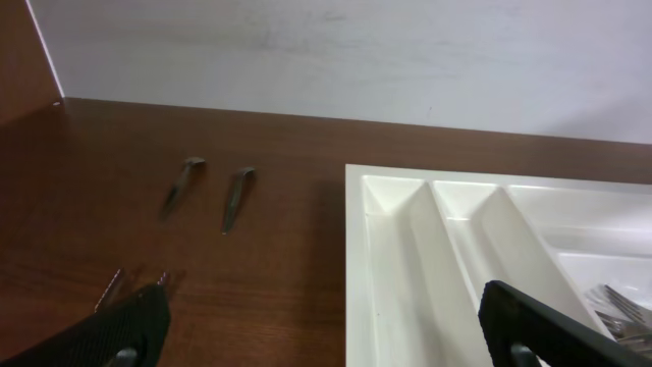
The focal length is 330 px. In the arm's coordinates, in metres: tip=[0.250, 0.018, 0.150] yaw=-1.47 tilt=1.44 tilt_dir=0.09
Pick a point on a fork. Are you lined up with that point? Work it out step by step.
Fork: pixel (637, 312)
Spot straight below the gripper: below the image
Error right in the image ≈ 0.279 m
Error up in the image ≈ 0.115 m
Image right, in the arm's axes = (cos(yaw), sin(yaw)) = (cos(-1.47), sin(-1.47)) = (0.101, -0.995)
Image up, in the arm's axes = (-sin(yaw), cos(yaw)) = (0.995, 0.101)
Move = error right · image right + error up · image up = 0.279 · (0.101, -0.995) + 0.115 · (0.995, 0.101) = (0.143, -0.266) m
Goal = tip + move = (0.250, 0.018) + (0.143, -0.266) = (0.393, -0.248) m
Distance to move = √(0.143² + (-0.266)²) = 0.302 m
Lined up (within 0.02 m)? 0.302 ≥ 0.02, so no
